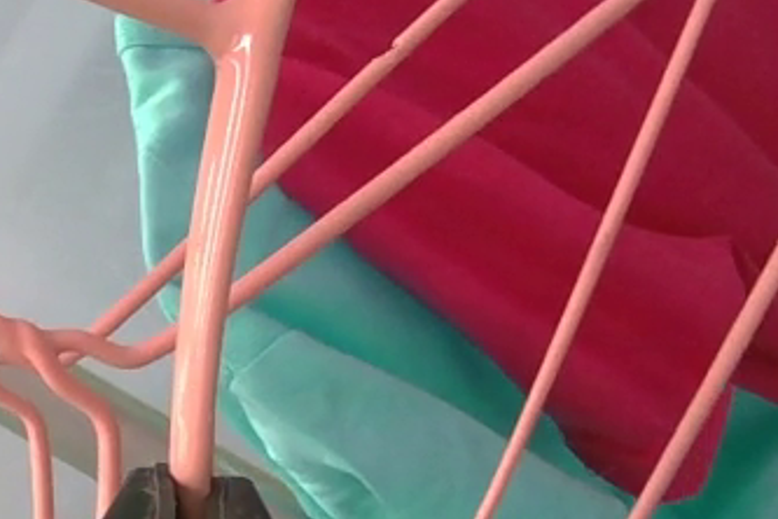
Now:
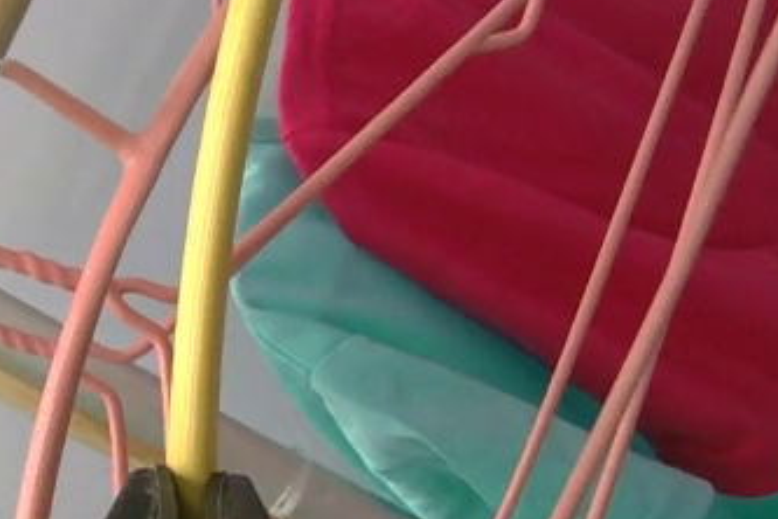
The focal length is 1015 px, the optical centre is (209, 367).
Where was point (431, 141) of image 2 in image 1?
[388, 79]
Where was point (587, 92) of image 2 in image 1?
[557, 30]
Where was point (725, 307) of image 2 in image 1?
[672, 305]
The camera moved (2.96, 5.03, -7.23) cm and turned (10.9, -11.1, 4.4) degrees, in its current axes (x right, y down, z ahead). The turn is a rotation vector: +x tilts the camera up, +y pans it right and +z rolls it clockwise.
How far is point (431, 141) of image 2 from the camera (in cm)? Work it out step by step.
In image 1: (388, 79)
Lens distortion: small
Corrected for the turn = (388, 79) rotated by (-10.9, 11.1, -4.4) degrees = (574, 250)
Shift in x = 574 - 431 = 143 px
Pixels from centre = 574 - 209 = 365 px
Depth = (focal length * move right - pixels from centre * move ahead) / shift = (1015 * 2.96 - 365 * (-7.23)) / 143 = (3004.4 - (-2638.95)) / 143 = 5643.35 / 143 = 39.5 cm
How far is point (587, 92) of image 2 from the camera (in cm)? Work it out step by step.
In image 1: (557, 30)
Lens distortion: small
Corrected for the turn = (557, 30) rotated by (-10.9, 11.1, -4.4) degrees = (750, 181)
Shift in x = 750 - 587 = 163 px
Pixels from centre = 750 - 209 = 541 px
Depth = (focal length * move right - pixels from centre * move ahead) / shift = (1015 * 2.96 - 541 * (-7.23)) / 163 = (3004.4 - (-3911.43)) / 163 = 6915.83 / 163 = 42.4 cm
